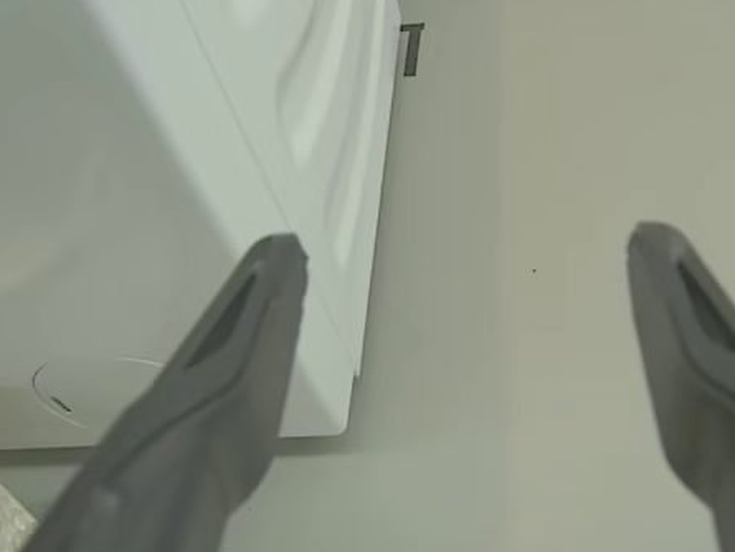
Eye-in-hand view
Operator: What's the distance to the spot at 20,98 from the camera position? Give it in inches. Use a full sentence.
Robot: The z-distance from the camera to the spot at 20,98 is 11.8 in.
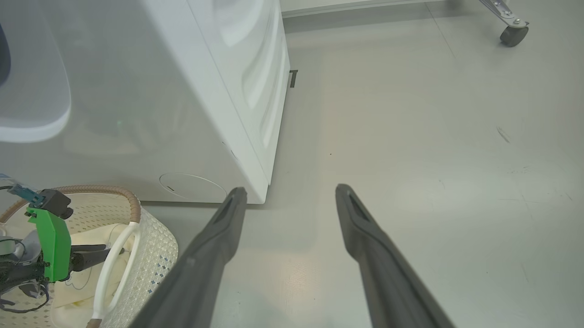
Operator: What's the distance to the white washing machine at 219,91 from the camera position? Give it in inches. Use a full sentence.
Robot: The z-distance from the camera to the white washing machine at 219,91 is 9.4 in.
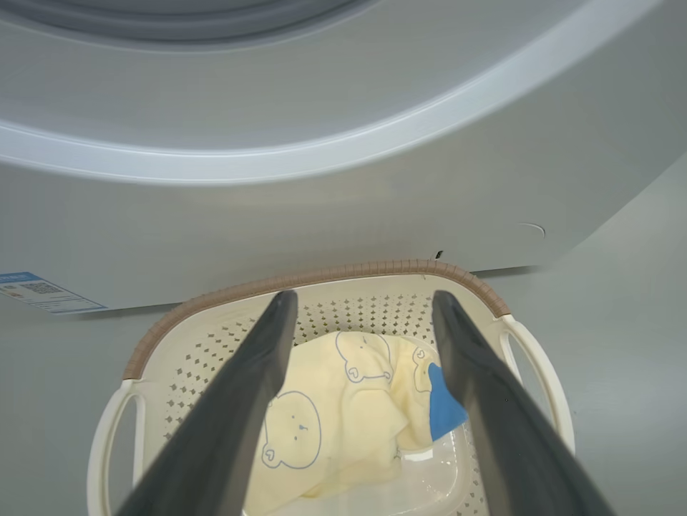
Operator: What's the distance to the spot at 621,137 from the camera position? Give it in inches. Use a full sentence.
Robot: The z-distance from the camera to the spot at 621,137 is 8.3 in.
